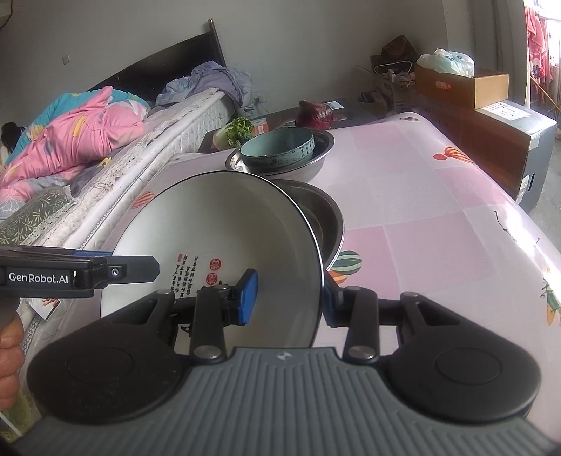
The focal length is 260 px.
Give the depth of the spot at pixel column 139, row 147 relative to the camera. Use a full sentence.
From where the picture was taken, the spot at pixel column 139, row 147 is about 67.8 centimeters away.
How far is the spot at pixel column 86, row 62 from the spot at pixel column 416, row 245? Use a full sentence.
As the crow flies, the spot at pixel column 86, row 62 to the spot at pixel column 416, row 245 is 259.4 centimeters.
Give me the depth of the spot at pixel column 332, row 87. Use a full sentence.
From the lens, the spot at pixel column 332, row 87 is about 172.1 centimeters away.
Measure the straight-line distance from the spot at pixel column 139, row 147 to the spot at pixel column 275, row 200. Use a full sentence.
In the real scene, the spot at pixel column 139, row 147 and the spot at pixel column 275, row 200 are separated by 69.8 centimeters, point to point.
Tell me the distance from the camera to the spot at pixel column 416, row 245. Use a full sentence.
The spot at pixel column 416, row 245 has a depth from the camera of 23.9 centimeters.
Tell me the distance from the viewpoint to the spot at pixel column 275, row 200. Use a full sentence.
The spot at pixel column 275, row 200 has a depth from the camera of 15.8 centimeters.
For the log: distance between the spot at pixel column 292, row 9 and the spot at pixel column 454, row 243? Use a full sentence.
The 3D distance between the spot at pixel column 292, row 9 and the spot at pixel column 454, row 243 comes to 184.1 centimeters.
